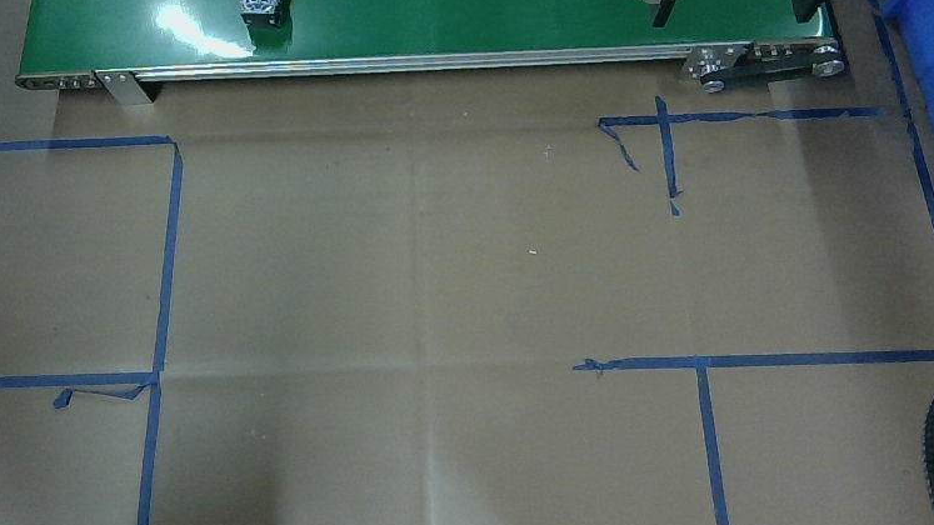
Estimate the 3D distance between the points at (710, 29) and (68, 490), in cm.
72.0
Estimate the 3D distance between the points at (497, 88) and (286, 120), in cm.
21.9
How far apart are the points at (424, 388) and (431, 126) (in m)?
0.258
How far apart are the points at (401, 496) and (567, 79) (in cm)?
43.4
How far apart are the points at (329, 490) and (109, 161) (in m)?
0.393
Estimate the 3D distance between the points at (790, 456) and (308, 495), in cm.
41.2
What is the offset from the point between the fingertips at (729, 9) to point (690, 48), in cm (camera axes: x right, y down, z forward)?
6.4, -0.4, 26.7
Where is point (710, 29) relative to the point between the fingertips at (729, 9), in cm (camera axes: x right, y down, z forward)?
8.2, -2.1, 26.4
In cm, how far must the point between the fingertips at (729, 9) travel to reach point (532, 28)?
28.9
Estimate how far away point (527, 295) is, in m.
0.808
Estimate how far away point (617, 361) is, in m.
0.777
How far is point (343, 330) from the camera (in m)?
0.803
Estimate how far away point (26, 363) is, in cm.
80.7
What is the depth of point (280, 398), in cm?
78.1
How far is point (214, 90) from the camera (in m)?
0.913
